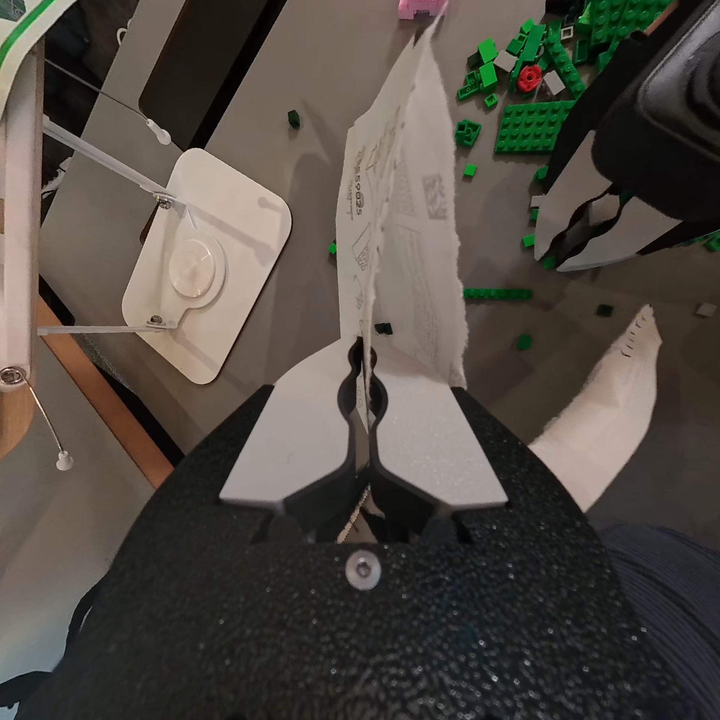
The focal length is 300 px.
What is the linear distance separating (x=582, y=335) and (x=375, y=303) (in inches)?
7.85

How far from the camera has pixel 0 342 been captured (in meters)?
0.181

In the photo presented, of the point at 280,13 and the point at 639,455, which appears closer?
the point at 639,455

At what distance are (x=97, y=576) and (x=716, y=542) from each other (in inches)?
23.86

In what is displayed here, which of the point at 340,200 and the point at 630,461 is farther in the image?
the point at 630,461

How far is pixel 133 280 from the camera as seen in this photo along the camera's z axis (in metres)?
0.370

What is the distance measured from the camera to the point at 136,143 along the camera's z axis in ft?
1.175

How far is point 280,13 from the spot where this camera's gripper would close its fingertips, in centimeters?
36.3

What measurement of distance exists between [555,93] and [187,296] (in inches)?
14.79

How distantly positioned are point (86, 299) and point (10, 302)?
28.0cm

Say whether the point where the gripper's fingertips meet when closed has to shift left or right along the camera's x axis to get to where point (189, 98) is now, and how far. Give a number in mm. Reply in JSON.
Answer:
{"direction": "left", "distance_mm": 186}

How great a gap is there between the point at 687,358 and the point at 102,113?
2.120 ft

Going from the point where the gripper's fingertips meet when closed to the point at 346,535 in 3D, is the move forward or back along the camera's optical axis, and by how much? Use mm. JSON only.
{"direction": "forward", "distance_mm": 165}

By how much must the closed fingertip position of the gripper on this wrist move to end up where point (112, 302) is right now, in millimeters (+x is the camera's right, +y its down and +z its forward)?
(-320, -65, 246)

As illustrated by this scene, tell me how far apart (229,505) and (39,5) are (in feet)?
0.807

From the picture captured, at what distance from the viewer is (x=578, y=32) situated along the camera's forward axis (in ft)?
0.719

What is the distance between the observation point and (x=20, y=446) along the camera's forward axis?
397mm

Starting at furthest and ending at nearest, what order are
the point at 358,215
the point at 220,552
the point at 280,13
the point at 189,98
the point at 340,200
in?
1. the point at 189,98
2. the point at 280,13
3. the point at 340,200
4. the point at 358,215
5. the point at 220,552

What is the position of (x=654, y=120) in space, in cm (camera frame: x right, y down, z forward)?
(7.1, -5.7, 7.2)

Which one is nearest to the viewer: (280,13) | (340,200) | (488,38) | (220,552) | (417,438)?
(220,552)

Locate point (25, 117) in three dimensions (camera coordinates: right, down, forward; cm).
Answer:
(-18.8, -13.7, 17.0)

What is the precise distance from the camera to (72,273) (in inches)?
16.11

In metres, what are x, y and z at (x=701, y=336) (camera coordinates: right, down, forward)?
(0.239, -0.016, 0.211)

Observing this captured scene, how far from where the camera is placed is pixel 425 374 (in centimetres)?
10.1

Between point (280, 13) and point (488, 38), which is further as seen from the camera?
point (280, 13)

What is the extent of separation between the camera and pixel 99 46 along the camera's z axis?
1296 mm

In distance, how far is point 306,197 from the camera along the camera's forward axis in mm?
297
